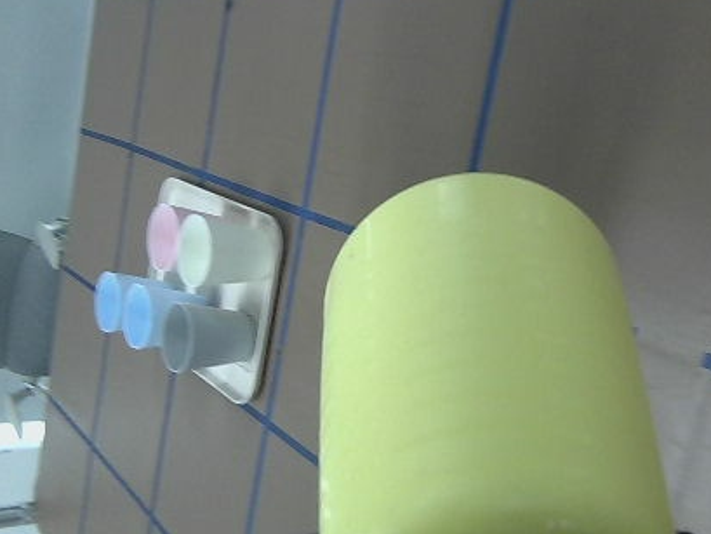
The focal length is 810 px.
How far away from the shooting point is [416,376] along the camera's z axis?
0.451 ft

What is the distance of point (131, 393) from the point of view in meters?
1.209

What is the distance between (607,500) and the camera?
0.390 feet

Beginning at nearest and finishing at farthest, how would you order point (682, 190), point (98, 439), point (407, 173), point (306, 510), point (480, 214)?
point (480, 214), point (682, 190), point (407, 173), point (306, 510), point (98, 439)

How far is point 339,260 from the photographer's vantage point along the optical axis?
0.596 ft

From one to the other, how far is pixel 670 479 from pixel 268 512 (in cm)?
50.9

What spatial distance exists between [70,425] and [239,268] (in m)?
0.685

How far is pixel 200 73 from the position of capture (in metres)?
1.073

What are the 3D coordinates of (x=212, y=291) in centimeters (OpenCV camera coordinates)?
(-17.2, 3.0, 100.3)

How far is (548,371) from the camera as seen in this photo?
0.438 ft

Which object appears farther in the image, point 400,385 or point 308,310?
point 308,310

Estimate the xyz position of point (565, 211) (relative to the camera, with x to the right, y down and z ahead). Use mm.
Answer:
(44, -12, 166)

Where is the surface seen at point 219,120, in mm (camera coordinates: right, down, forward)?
(-167, -181, 1027)

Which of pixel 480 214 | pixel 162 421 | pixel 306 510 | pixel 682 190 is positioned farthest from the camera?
pixel 162 421

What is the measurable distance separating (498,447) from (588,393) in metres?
0.020

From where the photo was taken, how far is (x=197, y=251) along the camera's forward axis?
87.2 cm

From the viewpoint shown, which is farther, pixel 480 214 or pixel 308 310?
pixel 308 310

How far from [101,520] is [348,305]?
1238 mm

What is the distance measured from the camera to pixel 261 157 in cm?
94.2

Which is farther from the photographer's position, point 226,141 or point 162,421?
point 162,421

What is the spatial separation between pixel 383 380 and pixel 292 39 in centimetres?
80.7

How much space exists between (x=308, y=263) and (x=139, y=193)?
450mm

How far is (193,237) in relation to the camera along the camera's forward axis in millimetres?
881
